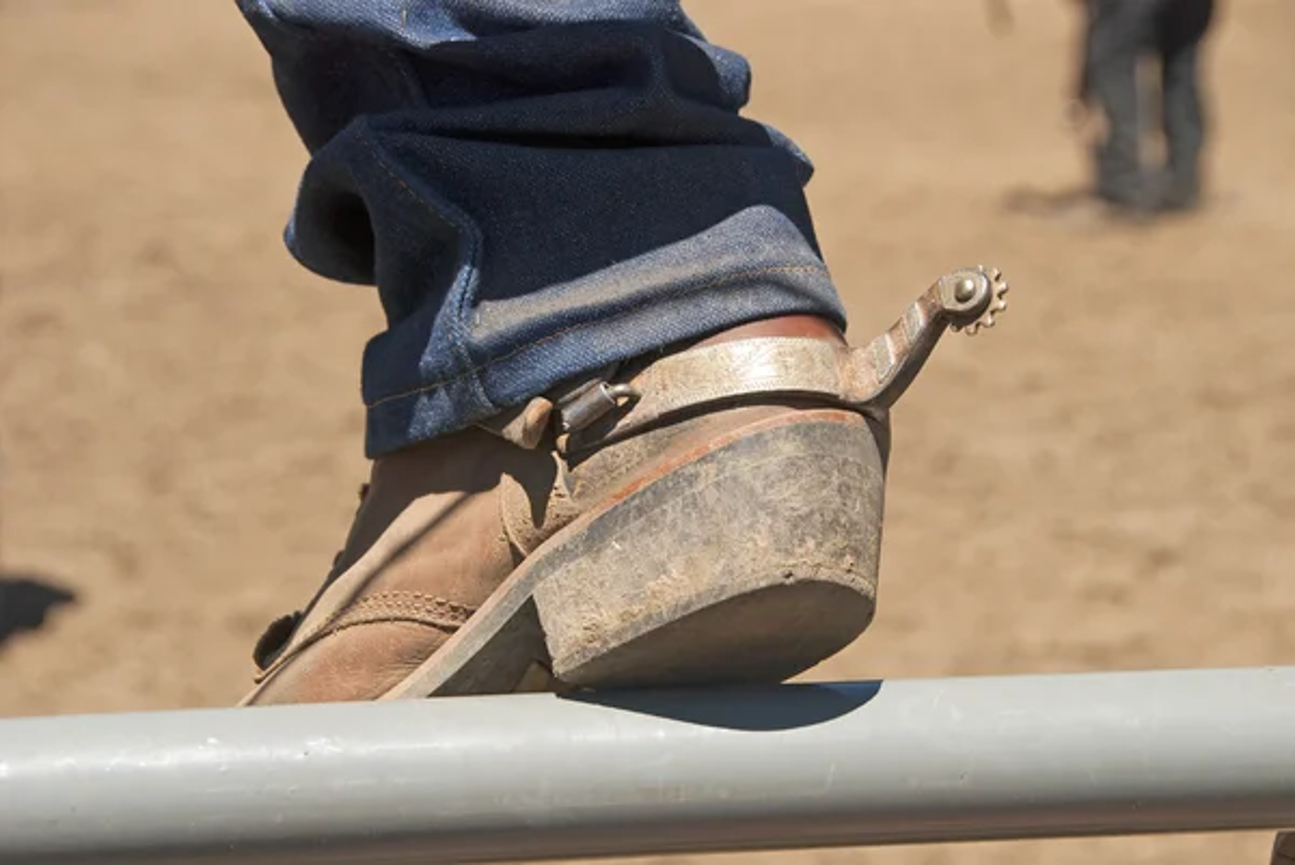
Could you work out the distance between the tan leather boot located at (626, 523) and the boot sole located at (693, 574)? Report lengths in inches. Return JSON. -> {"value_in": 1}
